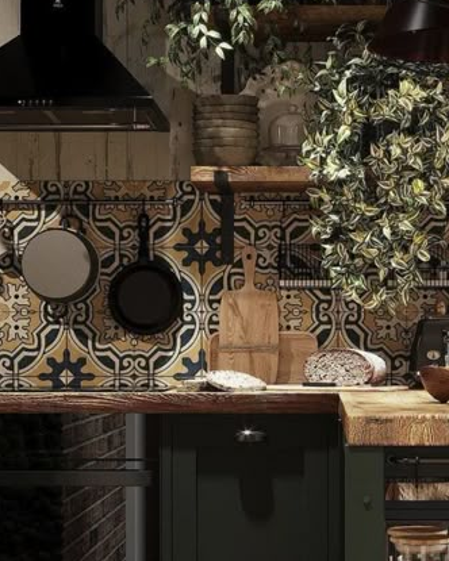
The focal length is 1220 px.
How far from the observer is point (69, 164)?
4.32m

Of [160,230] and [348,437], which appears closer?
[348,437]

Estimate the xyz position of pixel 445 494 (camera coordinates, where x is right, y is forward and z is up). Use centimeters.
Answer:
(59, 323, -58)

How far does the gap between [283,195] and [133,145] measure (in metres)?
0.56

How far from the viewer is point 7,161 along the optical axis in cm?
433

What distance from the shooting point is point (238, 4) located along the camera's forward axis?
3.87 metres

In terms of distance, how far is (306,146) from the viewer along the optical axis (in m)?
3.83

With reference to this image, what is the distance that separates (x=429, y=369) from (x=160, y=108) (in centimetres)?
199

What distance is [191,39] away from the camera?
4.07 meters

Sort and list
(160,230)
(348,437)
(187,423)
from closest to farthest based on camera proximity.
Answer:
(348,437) → (187,423) → (160,230)

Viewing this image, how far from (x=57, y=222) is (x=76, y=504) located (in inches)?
44.5

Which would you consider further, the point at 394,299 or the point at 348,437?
the point at 394,299

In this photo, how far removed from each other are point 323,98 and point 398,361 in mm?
938

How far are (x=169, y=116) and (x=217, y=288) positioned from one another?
63 cm

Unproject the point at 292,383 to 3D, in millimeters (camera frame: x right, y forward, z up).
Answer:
(233, 4134, -350)

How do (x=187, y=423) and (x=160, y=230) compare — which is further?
(x=160, y=230)

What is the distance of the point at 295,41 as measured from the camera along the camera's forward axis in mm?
4222

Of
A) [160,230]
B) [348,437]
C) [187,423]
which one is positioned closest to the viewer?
[348,437]

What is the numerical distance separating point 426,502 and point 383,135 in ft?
3.87

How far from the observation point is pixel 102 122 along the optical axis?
412cm

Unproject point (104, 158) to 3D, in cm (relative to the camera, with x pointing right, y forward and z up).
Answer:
(-42, 431, 43)

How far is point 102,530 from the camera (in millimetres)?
3559

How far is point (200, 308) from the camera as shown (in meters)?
4.25
